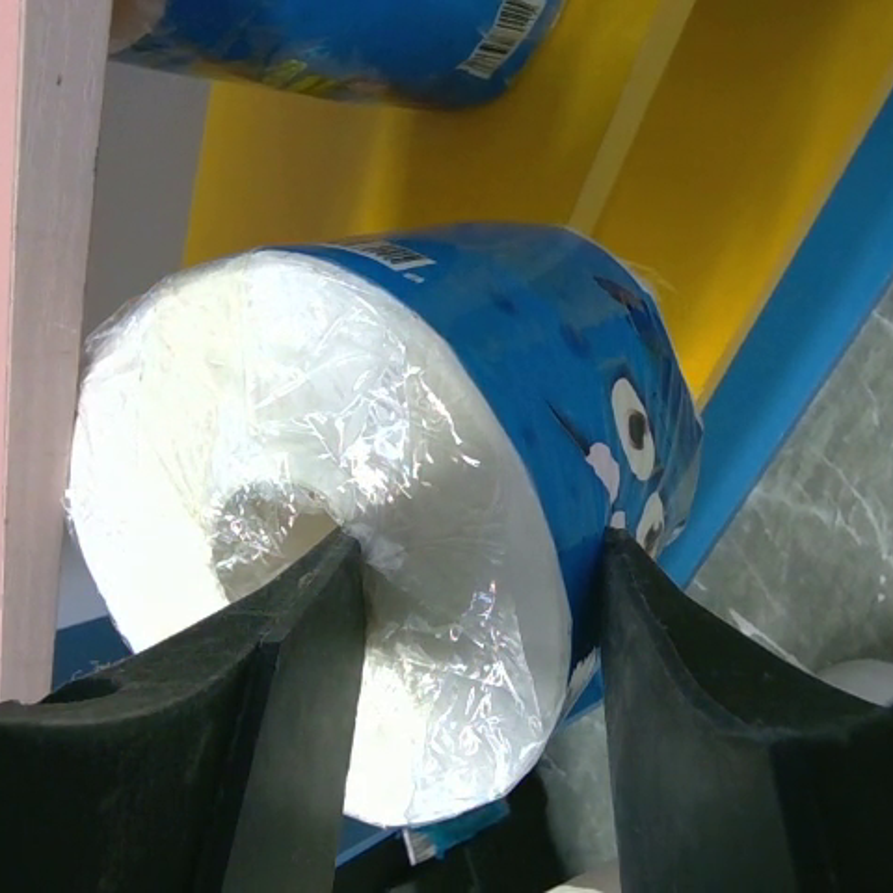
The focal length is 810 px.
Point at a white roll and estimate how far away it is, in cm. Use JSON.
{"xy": [283, 410], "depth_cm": 13.5}
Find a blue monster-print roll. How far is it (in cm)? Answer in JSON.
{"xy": [438, 54], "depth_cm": 19.4}
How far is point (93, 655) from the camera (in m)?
0.467
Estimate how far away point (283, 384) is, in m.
0.133
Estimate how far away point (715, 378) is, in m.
0.347
